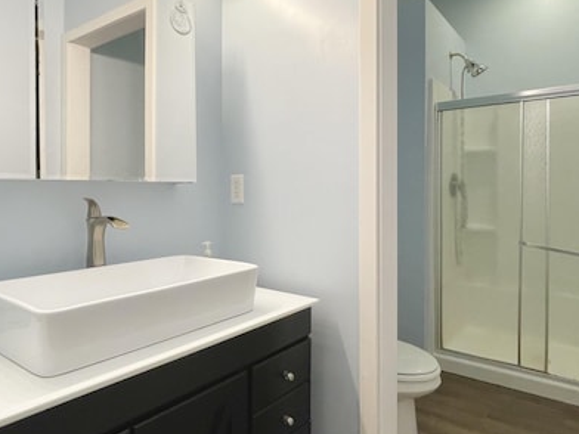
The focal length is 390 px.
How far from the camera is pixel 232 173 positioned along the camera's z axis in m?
1.66

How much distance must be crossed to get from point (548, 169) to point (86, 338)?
9.00 feet

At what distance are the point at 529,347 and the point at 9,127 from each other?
2.91m

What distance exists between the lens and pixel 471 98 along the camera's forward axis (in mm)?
2763

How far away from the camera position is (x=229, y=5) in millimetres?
1619

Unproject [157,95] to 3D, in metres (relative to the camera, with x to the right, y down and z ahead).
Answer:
(-0.48, -0.45, 1.45)

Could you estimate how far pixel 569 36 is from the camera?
8.39ft

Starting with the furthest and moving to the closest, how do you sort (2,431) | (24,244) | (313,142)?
(313,142)
(24,244)
(2,431)

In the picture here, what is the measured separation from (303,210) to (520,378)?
6.17 feet

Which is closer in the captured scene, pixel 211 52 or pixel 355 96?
pixel 355 96

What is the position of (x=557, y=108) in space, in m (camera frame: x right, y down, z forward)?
(1.73, -0.70, 2.38)

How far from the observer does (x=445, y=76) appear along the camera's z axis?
9.02ft

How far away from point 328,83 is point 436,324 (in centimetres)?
201

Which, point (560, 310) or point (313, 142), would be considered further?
point (560, 310)

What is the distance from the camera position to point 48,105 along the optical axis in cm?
119

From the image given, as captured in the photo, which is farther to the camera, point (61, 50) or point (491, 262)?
point (491, 262)

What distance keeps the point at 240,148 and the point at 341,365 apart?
917mm

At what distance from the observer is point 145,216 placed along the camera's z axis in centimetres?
148

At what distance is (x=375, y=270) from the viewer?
49.2 inches

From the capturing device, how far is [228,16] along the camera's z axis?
163cm

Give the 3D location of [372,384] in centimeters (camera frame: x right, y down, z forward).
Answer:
(27, 53, 128)

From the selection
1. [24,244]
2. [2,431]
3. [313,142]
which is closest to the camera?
[2,431]

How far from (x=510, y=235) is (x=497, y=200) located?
0.86 ft
